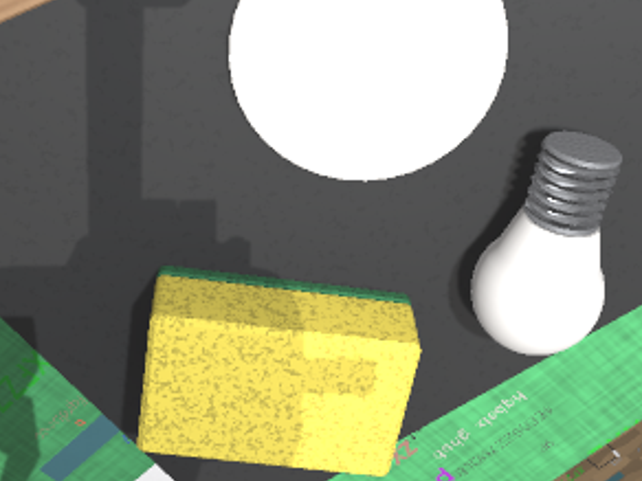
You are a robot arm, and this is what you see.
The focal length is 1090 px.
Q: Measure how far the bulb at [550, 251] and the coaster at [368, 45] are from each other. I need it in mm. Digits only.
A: 88
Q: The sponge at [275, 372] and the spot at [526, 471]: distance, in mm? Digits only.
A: 135
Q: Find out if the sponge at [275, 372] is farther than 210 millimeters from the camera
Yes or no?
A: Yes.
